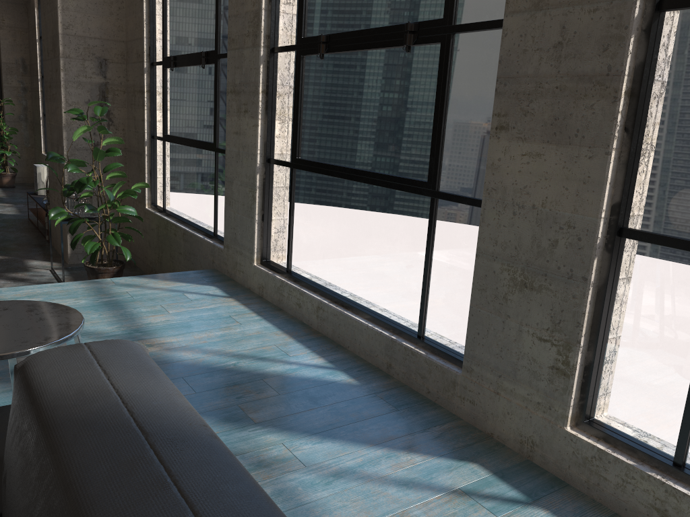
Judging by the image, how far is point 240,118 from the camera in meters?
3.67

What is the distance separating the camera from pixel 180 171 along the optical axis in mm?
4823

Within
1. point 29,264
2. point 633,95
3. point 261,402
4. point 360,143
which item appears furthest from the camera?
point 29,264

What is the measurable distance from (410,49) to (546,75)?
0.75m

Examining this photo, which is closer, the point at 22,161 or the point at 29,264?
the point at 29,264

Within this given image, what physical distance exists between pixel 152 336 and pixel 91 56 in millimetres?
3672

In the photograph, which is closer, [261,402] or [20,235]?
[261,402]

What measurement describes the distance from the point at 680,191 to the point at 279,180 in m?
2.28

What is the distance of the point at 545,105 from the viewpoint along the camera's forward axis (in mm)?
1861

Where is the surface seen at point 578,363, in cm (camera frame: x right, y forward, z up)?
(72, 185, -33)

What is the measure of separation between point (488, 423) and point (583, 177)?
0.94 metres

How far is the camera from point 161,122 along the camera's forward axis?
202 inches

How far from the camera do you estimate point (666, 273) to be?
166cm

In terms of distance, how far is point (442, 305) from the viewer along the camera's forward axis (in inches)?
95.2

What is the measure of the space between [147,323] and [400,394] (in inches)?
54.9

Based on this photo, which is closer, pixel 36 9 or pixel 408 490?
pixel 408 490

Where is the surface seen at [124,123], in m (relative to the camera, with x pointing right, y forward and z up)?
(-2.12, 5.75, 1.30)

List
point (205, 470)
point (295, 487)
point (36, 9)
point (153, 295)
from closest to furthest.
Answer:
point (205, 470) → point (295, 487) → point (153, 295) → point (36, 9)

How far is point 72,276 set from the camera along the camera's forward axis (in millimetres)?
5358

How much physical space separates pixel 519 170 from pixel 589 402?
0.77m

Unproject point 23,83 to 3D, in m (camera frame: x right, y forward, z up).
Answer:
(-5.72, 10.64, 3.13)

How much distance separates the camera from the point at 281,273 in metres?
3.48

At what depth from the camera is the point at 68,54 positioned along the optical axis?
5.35 metres
